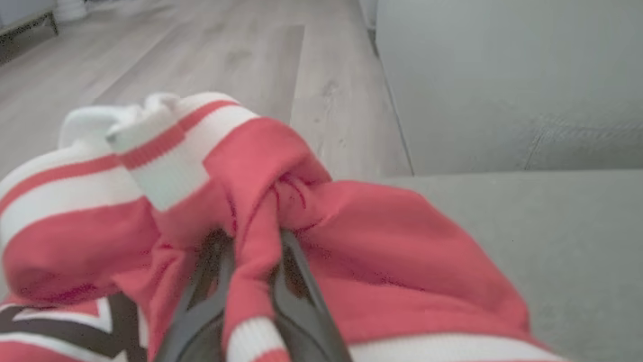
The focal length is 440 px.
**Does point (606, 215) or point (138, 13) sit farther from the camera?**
Point (138, 13).

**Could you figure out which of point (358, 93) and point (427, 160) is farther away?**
Point (358, 93).

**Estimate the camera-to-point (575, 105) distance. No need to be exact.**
~48 centimetres.

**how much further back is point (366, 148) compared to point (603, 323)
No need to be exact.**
~95 centimetres.

